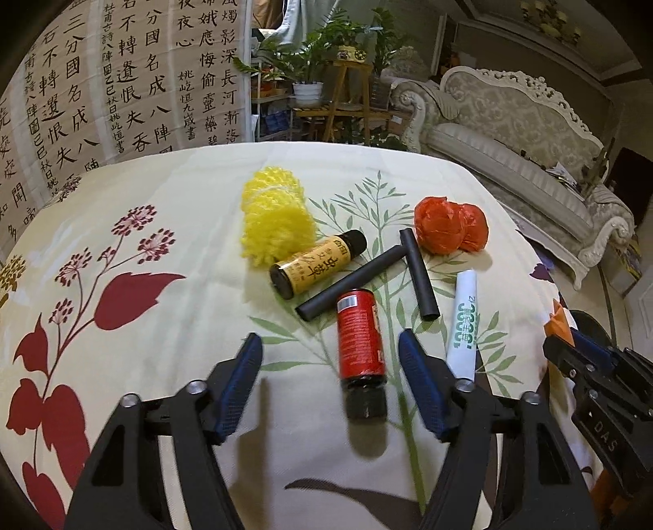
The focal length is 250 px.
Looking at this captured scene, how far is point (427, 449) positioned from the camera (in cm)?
10.1

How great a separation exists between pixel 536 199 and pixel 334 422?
5.360 ft

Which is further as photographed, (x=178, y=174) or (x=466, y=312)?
(x=178, y=174)

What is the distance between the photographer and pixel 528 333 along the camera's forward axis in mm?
150

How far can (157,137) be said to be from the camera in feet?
2.192

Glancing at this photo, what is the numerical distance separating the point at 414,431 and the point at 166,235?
0.238 meters

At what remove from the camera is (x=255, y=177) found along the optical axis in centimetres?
17.8

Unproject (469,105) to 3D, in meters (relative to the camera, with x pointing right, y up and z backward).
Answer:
(1.142, 1.375, -1.460)

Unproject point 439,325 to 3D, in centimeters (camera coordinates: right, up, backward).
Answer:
(7.3, -3.4, -15.4)

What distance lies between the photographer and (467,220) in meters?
0.187

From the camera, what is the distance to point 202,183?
9.84 inches

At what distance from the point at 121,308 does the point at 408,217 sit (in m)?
0.263

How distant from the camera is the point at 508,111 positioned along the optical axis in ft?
4.185

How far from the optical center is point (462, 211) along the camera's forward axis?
0.185 metres

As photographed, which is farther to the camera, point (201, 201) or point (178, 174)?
point (178, 174)

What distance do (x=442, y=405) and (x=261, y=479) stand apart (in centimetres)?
9.1

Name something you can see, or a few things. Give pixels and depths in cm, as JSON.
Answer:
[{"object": "white tube", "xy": [463, 326], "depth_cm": 14.2}, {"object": "red-labelled bottle", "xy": [361, 338], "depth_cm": 12.2}, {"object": "floral tablecloth", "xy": [163, 212], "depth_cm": 21.0}, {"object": "yellow-labelled bottle", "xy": [316, 263], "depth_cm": 15.3}]

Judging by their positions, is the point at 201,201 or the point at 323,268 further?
the point at 201,201
